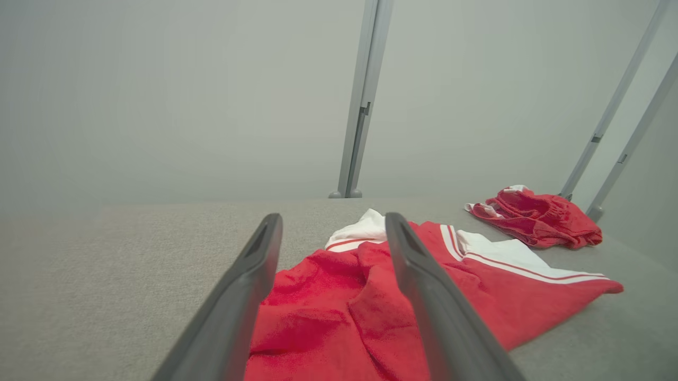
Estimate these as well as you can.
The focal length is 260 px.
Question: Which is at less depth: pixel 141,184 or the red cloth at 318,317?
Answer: red cloth at 318,317

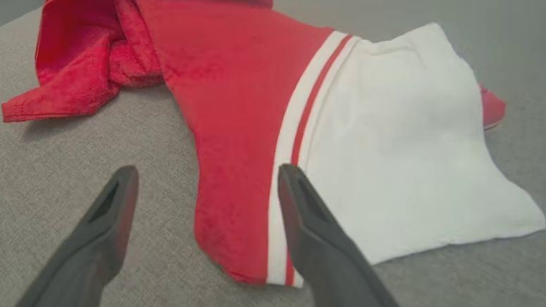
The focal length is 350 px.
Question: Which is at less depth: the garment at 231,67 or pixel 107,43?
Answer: garment at 231,67

